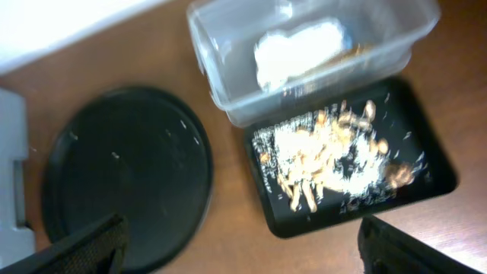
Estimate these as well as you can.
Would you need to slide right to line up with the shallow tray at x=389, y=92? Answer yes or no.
yes
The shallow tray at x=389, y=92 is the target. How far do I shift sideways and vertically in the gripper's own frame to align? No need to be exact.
right by 0.24 m, down by 0.03 m
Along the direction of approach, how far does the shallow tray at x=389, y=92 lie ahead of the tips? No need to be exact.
0.33 m
